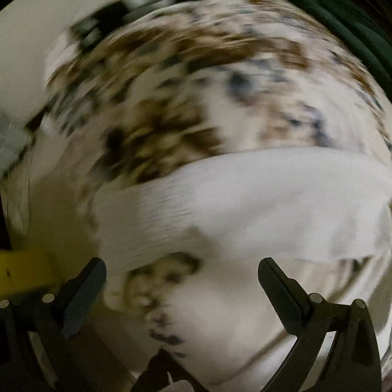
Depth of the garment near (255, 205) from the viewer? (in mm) approx. 171 mm
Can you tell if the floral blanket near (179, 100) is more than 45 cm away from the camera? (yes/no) no
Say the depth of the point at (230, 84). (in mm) approx. 195 mm
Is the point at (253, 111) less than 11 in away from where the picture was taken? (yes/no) yes
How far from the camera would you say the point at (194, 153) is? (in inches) approx. 7.3 in
